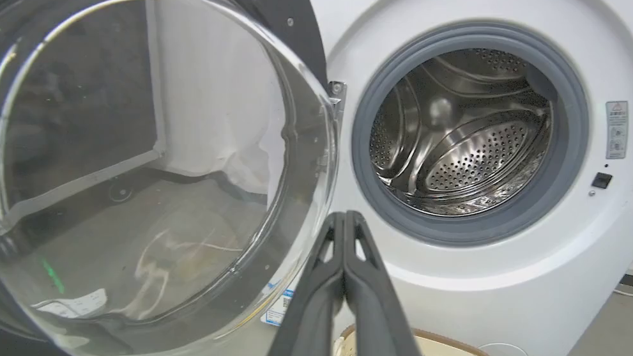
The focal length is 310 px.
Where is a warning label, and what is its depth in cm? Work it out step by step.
Pixel: (617, 106)
Endpoints: (616, 158), (617, 101)
Size in pixels = sqrt((617 - 616)^2 + (158 - 101)^2) = 57 px
Actual size ≈ 7.9 cm
Distance = focal length * actual size / size in pixels = 310 * 7.9 / 57 = 43.0 cm
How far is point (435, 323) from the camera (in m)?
0.58
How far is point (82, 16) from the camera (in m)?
0.18
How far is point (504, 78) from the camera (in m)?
0.74
